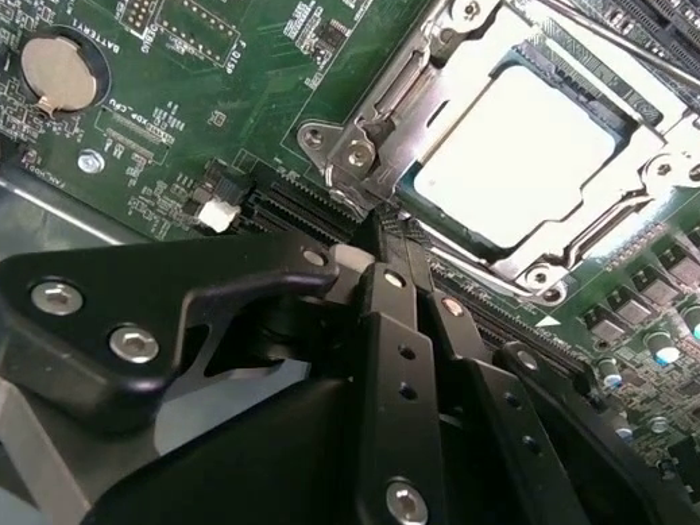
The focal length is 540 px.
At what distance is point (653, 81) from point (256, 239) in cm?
10.9

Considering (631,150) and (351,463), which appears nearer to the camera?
(351,463)

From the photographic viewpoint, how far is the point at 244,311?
0.107 metres

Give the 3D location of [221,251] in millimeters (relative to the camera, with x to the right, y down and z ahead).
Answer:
(-23, -2, 98)

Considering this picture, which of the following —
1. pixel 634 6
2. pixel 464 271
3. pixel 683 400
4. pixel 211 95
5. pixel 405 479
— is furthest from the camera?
pixel 683 400

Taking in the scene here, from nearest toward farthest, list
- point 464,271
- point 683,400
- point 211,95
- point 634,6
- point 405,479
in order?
point 405,479 < point 634,6 < point 211,95 < point 464,271 < point 683,400

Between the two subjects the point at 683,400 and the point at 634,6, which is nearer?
the point at 634,6

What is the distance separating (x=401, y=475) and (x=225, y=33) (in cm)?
11.9

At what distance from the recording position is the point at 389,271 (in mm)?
123

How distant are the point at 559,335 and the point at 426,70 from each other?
0.107m

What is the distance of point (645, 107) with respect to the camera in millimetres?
141

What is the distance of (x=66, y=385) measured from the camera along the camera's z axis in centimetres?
6.5

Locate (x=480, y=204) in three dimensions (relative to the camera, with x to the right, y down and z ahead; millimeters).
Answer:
(37, -17, 153)

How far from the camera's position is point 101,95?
5.88 inches

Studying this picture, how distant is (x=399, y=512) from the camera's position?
0.200 ft

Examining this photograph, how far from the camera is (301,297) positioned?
107 millimetres

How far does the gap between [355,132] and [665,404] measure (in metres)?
0.163

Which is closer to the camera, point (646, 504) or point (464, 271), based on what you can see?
point (646, 504)

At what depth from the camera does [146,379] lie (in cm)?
6.6

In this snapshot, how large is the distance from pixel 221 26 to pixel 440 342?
97 millimetres

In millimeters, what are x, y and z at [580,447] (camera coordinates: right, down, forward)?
(43, 34, 98)

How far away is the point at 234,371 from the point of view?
102 mm

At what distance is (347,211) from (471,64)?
0.057 metres
